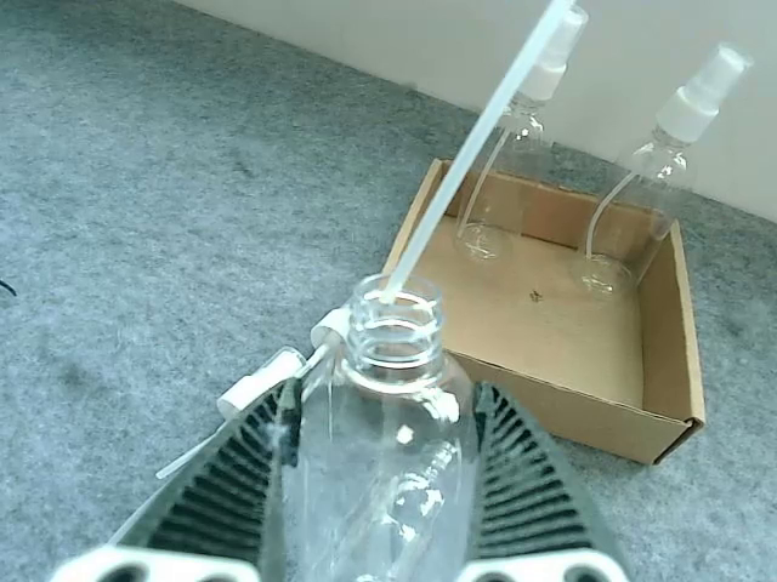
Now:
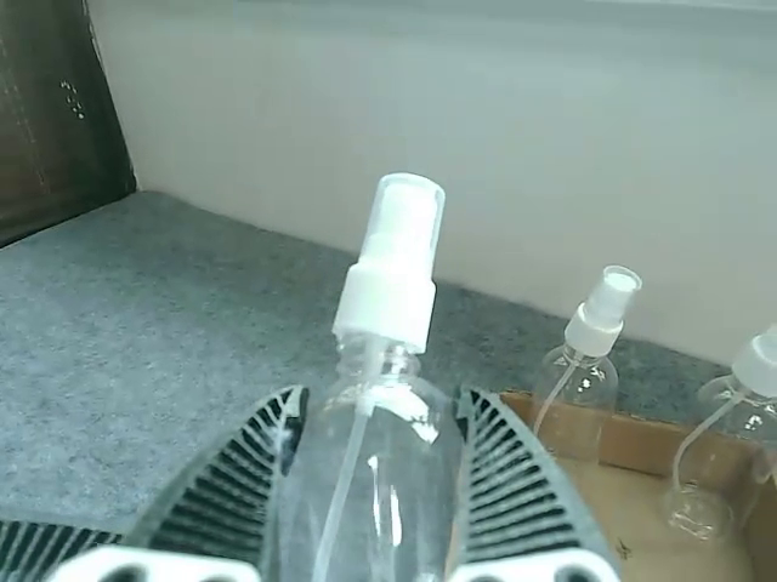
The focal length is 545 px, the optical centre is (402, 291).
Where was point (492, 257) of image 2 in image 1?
[446, 57]
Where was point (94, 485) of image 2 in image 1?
[30, 215]
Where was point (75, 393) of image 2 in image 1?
[5, 138]
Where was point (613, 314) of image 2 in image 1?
[560, 51]
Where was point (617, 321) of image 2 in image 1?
[562, 60]
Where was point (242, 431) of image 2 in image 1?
on the gripper
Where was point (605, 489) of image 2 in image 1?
[526, 253]
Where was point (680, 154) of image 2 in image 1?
out of view
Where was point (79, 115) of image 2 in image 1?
out of view
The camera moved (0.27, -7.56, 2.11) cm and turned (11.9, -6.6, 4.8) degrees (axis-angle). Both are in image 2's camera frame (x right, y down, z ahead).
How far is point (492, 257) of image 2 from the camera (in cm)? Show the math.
Match in image 1: (446, 57)
Lens distortion: small
Without the rotation = (446, 57) rotated by (-11.9, 6.6, -4.8) degrees = (491, 174)
Parallax in y = 174 − 257 = -83 px
Pixels from centre = 174 − 291 = -117 px
Depth = (focal length × move down − pixels from centre × move ahead) ÷ parallax = (545 × (-7.56) − (-117) × 2.11) ÷ (-83) = (-4120.2 − (-246.87)) ÷ (-83) = -3873.33 ÷ (-83) = 46.7 cm
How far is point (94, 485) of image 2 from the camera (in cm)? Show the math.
Match in image 1: (30, 215)
Lens distortion: small
Without the rotation = (30, 215) rotated by (-11.9, 6.6, -4.8) degrees = (116, 357)
Parallax in y = 357 − 485 = -128 px
Pixels from centre = 357 − 291 = 66 px
Depth = (focal length × move down − pixels from centre × move ahead) ÷ parallax = (545 × (-7.56) − 66 × 2.11) ÷ (-128) = (-4120.2 − 139.26) ÷ (-128) = -4259.46 ÷ (-128) = 33.3 cm
